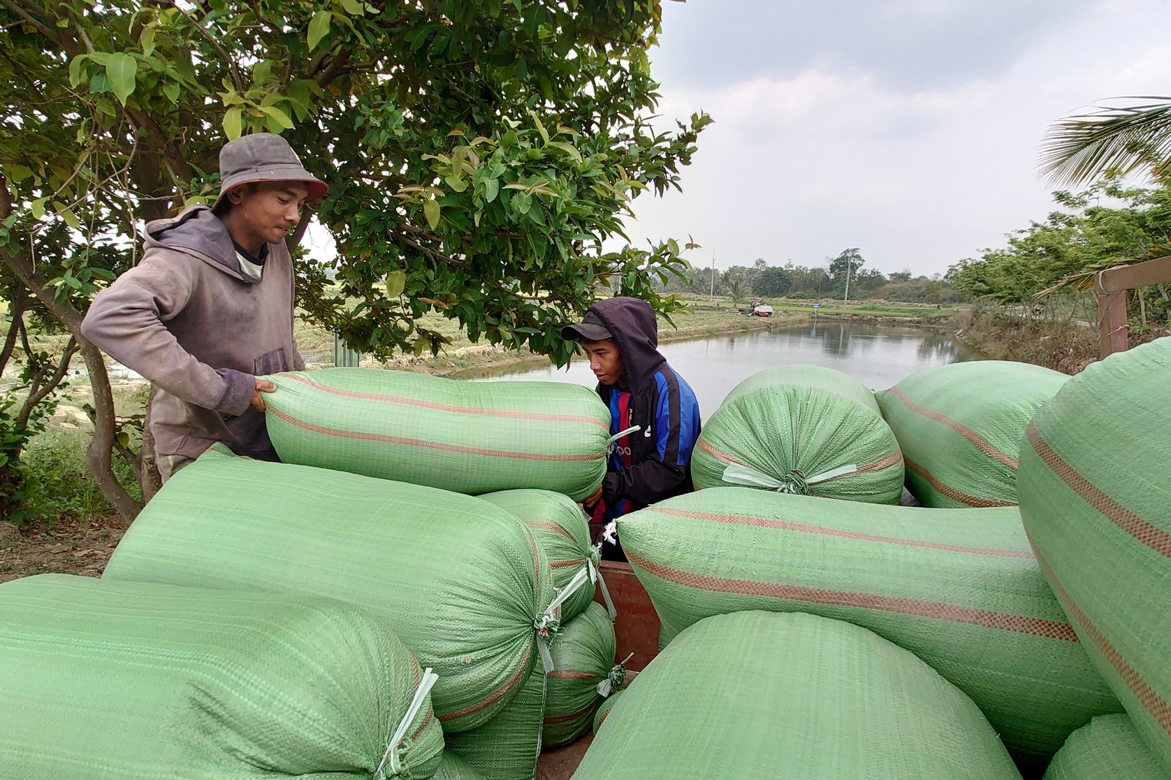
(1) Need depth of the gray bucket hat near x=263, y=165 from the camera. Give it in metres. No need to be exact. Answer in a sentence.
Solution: The distance between the lens and the gray bucket hat near x=263, y=165 is 1.93 metres.
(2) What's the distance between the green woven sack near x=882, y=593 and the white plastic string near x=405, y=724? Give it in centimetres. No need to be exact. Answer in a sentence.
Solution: As the crow flies, the green woven sack near x=882, y=593 to the white plastic string near x=405, y=724 is 82 centimetres.
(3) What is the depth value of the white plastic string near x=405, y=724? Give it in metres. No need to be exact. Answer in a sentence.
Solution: Measured from the camera, the white plastic string near x=405, y=724 is 1.16 metres away.
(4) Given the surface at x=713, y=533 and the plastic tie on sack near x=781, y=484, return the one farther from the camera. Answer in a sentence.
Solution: Measured from the camera, the farther of the surface at x=713, y=533 and the plastic tie on sack near x=781, y=484 is the plastic tie on sack near x=781, y=484.
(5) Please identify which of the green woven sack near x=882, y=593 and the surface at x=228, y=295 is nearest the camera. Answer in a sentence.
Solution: Of the green woven sack near x=882, y=593 and the surface at x=228, y=295, the one in front from the camera's view is the green woven sack near x=882, y=593.
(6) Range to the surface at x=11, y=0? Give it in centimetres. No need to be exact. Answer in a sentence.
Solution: From where the picture was taken, the surface at x=11, y=0 is about 241 centimetres away.
